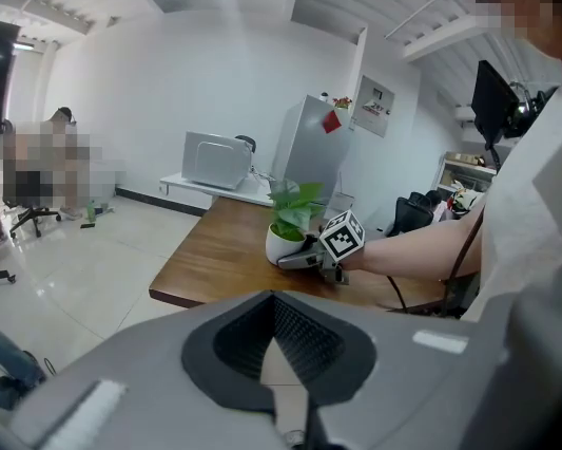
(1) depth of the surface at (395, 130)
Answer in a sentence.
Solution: The distance from the camera to the surface at (395, 130) is 153.4 cm.
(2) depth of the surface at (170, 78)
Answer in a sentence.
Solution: The distance from the camera to the surface at (170, 78) is 121.1 cm.
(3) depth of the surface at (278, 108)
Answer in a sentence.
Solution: The distance from the camera to the surface at (278, 108) is 151.7 cm.
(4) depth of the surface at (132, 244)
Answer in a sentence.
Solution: The distance from the camera to the surface at (132, 244) is 116.9 cm.
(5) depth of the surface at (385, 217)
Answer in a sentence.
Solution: The distance from the camera to the surface at (385, 217) is 206.9 cm.
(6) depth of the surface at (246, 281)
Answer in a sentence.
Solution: The distance from the camera to the surface at (246, 281) is 32.1 cm.
